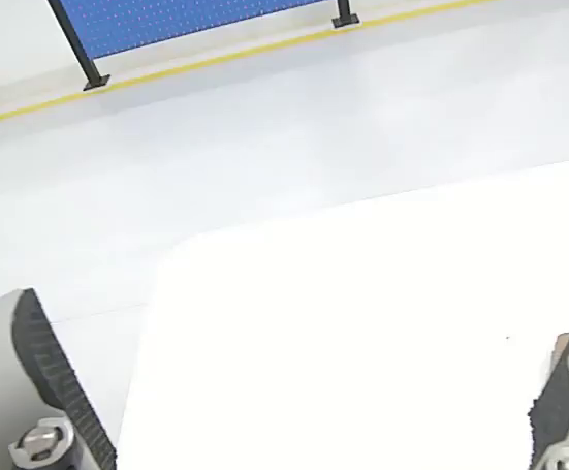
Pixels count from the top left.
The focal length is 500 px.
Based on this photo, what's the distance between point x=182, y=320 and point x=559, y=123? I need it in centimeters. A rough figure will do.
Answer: 174 centimeters.
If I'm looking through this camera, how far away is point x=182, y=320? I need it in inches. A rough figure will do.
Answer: 17 inches.
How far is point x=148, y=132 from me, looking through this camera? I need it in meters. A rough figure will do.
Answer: 2.35 meters.
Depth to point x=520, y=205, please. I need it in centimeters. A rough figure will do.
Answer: 44 centimeters.
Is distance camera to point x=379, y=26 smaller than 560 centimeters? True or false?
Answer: True.
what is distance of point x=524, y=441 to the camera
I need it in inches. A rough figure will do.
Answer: 11 inches.
